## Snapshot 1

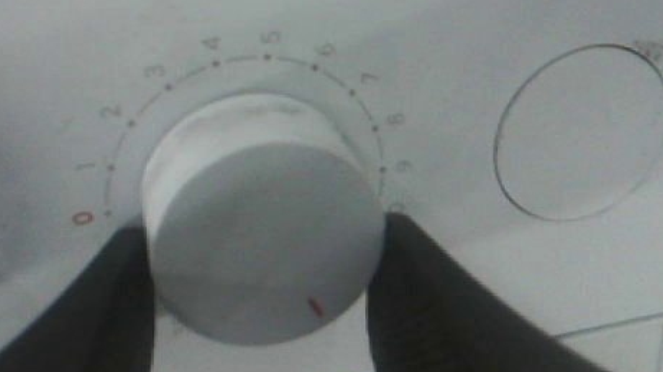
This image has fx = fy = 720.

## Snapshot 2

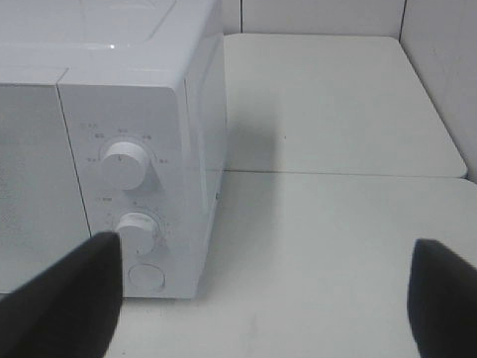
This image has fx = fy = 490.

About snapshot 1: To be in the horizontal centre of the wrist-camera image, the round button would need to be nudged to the left.
